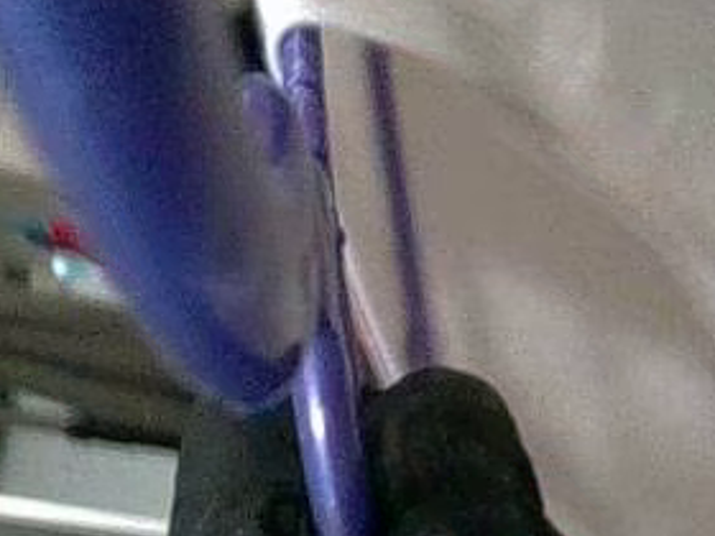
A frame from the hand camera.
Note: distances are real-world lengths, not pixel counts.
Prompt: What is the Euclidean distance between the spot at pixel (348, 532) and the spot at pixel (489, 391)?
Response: 1.8 centimeters

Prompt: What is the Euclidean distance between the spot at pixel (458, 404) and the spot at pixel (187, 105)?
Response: 2.9 centimeters

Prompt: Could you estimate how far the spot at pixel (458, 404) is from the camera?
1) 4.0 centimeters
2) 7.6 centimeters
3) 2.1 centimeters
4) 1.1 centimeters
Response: 2) 7.6 centimeters

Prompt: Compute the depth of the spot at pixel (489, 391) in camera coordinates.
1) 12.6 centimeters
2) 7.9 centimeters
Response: 2) 7.9 centimeters

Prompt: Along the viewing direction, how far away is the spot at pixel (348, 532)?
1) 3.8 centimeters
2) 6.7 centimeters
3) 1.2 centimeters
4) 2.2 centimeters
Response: 2) 6.7 centimeters

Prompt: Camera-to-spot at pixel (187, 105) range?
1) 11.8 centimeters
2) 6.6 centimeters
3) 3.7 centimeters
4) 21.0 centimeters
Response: 2) 6.6 centimeters

